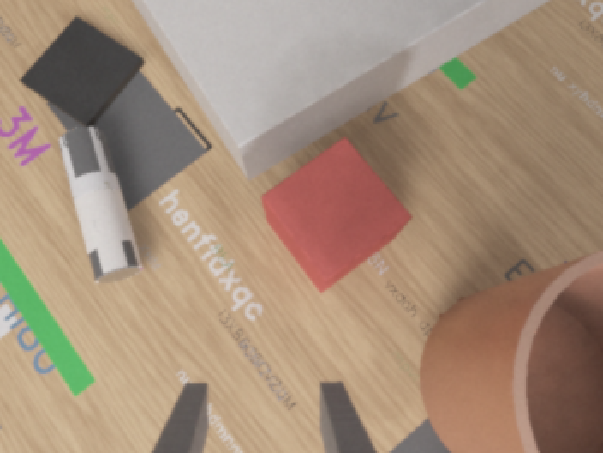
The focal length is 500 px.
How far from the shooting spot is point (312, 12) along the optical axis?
21.3 centimetres

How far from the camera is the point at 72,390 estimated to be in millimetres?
214

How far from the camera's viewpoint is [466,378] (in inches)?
6.21

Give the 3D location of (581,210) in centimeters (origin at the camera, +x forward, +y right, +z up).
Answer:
(23.6, 12.8, 0.7)

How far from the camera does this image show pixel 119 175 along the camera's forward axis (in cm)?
23.8

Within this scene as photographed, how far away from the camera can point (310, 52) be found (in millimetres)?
208

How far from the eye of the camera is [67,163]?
220 millimetres

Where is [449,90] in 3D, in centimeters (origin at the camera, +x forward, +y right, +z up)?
(25.1, 7.3, 6.7)

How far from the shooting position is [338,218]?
19.1 cm

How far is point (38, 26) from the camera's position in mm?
259
